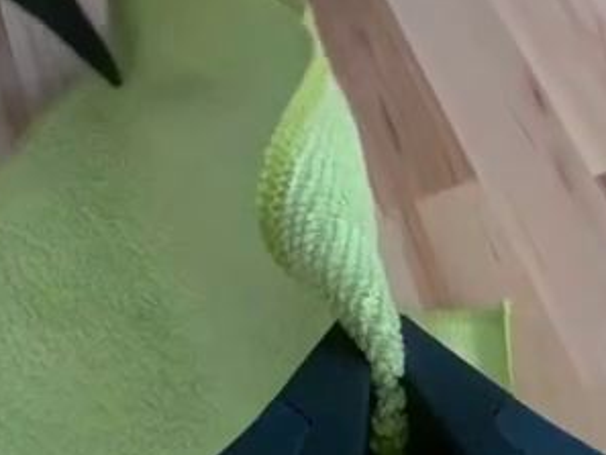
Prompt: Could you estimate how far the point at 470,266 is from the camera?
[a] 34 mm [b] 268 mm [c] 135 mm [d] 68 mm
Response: b

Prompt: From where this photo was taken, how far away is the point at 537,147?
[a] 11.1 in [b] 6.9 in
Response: a

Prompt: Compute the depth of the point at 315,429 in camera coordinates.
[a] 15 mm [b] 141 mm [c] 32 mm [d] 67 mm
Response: d

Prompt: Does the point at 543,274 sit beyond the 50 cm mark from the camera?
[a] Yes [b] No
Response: b

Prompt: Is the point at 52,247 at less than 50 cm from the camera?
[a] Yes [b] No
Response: a

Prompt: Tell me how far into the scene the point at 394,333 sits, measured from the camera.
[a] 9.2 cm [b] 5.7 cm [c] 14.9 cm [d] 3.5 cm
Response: a

